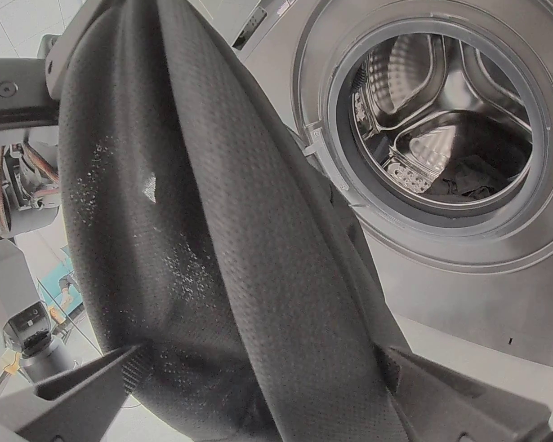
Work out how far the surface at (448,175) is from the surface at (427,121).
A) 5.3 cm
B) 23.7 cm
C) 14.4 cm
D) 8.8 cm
C
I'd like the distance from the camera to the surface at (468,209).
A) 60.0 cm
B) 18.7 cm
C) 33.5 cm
C
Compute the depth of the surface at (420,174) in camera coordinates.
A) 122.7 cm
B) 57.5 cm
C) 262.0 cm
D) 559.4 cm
B
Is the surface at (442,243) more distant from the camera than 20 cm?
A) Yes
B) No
A
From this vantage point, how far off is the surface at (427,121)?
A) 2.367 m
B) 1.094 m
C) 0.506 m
C
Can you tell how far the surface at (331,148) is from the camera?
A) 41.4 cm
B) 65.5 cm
A
